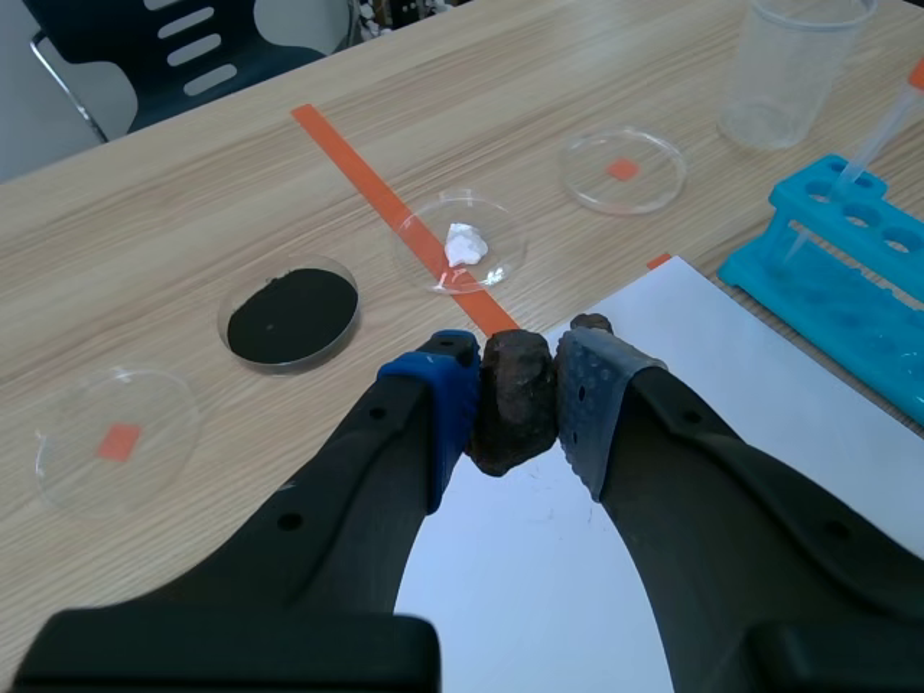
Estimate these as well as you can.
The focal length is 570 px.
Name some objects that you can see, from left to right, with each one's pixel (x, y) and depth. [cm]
- clear petri dish: [111, 442]; 31.7 cm
- orange tape strip: [119, 442]; 31.6 cm
- black chair: [143, 42]; 95.3 cm
- clear petri dish: [282, 314]; 36.0 cm
- black powder: [299, 314]; 35.8 cm
- clear petri dish: [417, 244]; 39.0 cm
- white crumpled piece: [464, 244]; 36.8 cm
- orange tape strip: [481, 308]; 35.5 cm
- white paper sheet: [526, 583]; 26.1 cm
- clear petri dish: [624, 171]; 42.1 cm
- orange tape strip: [624, 169]; 42.2 cm
- clear plastic cup: [791, 54]; 36.5 cm
- blue test tube rack: [846, 273]; 33.5 cm

